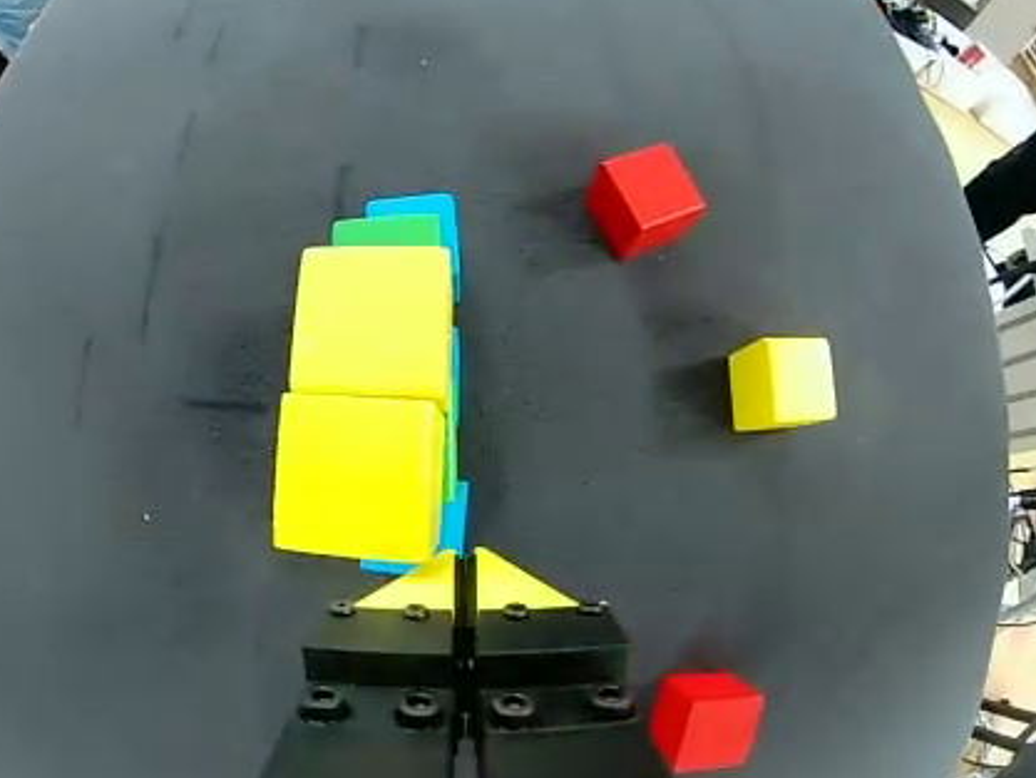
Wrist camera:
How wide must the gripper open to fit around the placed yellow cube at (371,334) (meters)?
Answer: Something like 0.031 m.
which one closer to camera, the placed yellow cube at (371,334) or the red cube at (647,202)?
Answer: That would be the placed yellow cube.
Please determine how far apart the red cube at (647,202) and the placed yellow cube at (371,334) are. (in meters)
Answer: I get 0.121 m.
